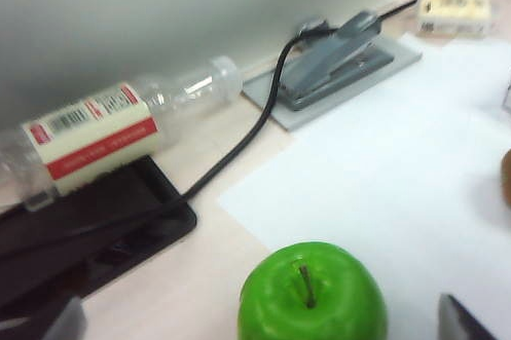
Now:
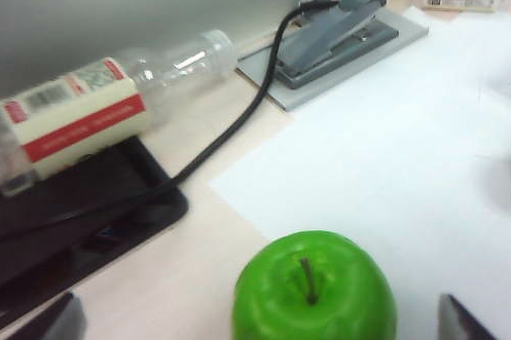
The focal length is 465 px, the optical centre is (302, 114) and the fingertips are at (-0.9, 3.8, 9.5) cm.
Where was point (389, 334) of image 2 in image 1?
[380, 334]
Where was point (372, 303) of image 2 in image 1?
[365, 306]
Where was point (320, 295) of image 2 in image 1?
[318, 299]
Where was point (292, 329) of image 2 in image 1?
[292, 329]
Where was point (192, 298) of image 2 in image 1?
[202, 304]
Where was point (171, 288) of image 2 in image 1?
[182, 295]
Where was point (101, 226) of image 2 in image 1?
[114, 240]
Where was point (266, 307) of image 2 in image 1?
[269, 310]
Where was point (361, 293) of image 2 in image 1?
[354, 297]
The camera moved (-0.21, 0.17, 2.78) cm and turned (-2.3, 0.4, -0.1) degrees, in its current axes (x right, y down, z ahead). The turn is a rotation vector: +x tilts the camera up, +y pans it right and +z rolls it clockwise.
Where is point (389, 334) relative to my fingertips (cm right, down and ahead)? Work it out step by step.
In image 1: (380, 334)
Lens distortion: small
Without the rotation = (380, 334) rotated by (2.3, -0.4, 0.1) degrees = (375, 311)
Parallax in y = 311 − 334 = -23 px
Pixels from centre = 311 − 114 = 197 px
Depth = (focal length × move down − pixels from centre × move ahead) ÷ parallax = (465 × 0.17 − 197 × 2.78) ÷ (-23) = (79.05 − 547.66) ÷ (-23) = -468.61 ÷ (-23) = 20.4 cm
Right of the camera = (x − centre x) × depth ÷ focal length = (389 − 302) × 20.4 ÷ 465 = 3.8 cm
Down from the camera = (y − centre y) × depth ÷ focal length = (334 − 114) × 20.4 ÷ 465 = 9.7 cm
From the fingertips = (right, down, depth) − fingertips = (3.8, 9.7, 20.4) − (-0.9, 3.8, 9.5) = (4.7, 5.9, 10.9) cm
Between the fingers? no
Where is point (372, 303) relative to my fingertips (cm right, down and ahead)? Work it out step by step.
In image 1: (365, 306)
Lens distortion: small
Without the rotation = (365, 306) rotated by (2.3, -0.4, 0.1) degrees = (360, 284)
Parallax in y = 284 − 303 = -19 px
Pixels from centre = 284 − 114 = 170 px
Depth = (focal length × move down − pixels from centre × move ahead) ÷ parallax = (465 × 0.17 − 170 × 2.78) ÷ (-19) = (79.05 − 472.6) ÷ (-19) = -393.55 ÷ (-19) = 20.7 cm
Right of the camera = (x − centre x) × depth ÷ focal length = (372 − 302) × 20.7 ÷ 465 = 3.1 cm
Down from the camera = (y − centre y) × depth ÷ focal length = (303 − 114) × 20.7 ÷ 465 = 8.4 cm
From the fingertips = (right, down, depth) − fingertips = (3.1, 8.4, 20.7) − (-0.9, 3.8, 9.5) = (4.0, 4.6, 11.2) cm
Between the fingers? no
